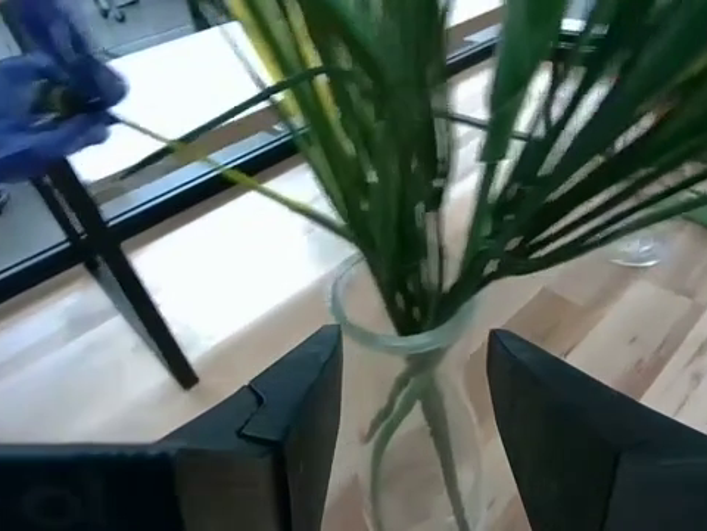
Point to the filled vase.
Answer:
[405, 391]

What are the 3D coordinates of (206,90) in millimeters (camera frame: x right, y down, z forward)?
(-87, -104, 288)

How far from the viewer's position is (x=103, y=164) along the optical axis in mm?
229

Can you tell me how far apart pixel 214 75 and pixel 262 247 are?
0.484ft

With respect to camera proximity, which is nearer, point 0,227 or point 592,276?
point 592,276

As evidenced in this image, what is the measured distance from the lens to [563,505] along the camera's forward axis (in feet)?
0.232

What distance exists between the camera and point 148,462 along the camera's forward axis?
35mm

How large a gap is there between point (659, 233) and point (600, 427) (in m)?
0.351

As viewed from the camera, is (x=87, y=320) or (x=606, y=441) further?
(x=87, y=320)

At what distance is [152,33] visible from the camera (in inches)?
175.70

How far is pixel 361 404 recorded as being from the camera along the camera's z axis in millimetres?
277

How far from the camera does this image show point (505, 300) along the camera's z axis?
32.2 cm

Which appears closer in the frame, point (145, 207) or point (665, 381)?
point (665, 381)

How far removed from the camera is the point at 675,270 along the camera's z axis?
12.50 inches

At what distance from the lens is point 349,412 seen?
0.897 feet

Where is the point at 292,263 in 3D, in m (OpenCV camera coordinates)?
(-0.049, -0.002, 0.388)

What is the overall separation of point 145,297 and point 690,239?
37.0 centimetres

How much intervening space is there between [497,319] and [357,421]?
0.372 ft
